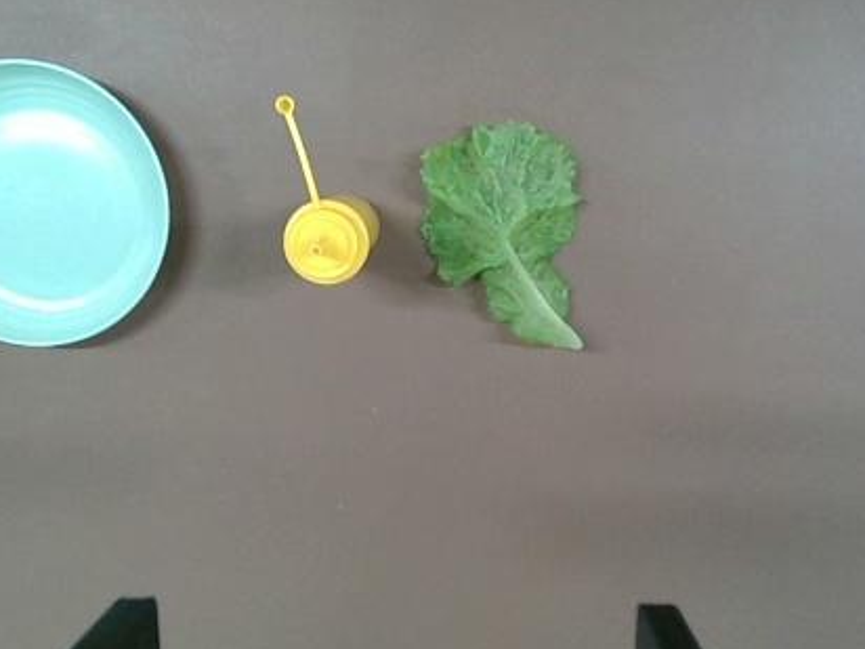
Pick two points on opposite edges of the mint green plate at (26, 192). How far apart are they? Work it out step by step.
Actual size: about 19.8 cm
Opposite edges: (27, 59), (27, 343)
Size in pixels = 343 - 59 = 284 px
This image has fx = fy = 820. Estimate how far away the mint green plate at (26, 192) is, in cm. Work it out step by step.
Depth = focal length * actual size / size in pixels = 820 * 19.8 / 284 = 57.2 cm
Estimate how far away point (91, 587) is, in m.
0.641
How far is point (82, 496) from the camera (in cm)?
62.8
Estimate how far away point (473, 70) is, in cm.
57.6
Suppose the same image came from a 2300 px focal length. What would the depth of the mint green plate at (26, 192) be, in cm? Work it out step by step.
Depth = focal length * actual size / size in pixels = 2300 * 19.8 / 284 = 160.4 cm
